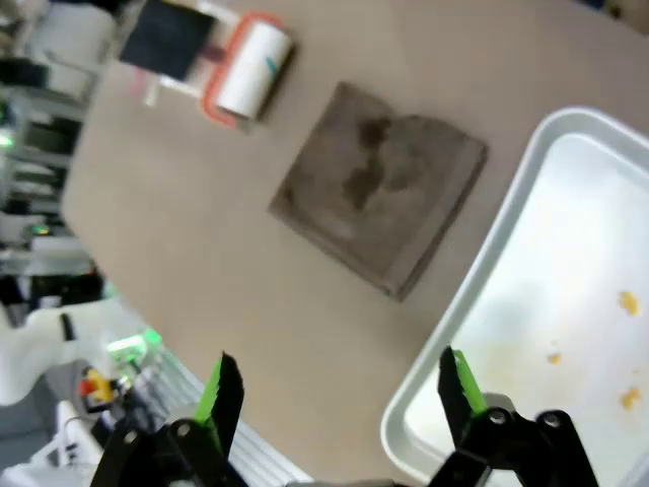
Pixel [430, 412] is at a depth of 31.4cm.
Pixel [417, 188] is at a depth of 31.7cm.
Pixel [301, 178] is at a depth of 37.2cm.
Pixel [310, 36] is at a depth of 38.5cm.
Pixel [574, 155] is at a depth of 26.1cm.
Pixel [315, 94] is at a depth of 38.0cm.
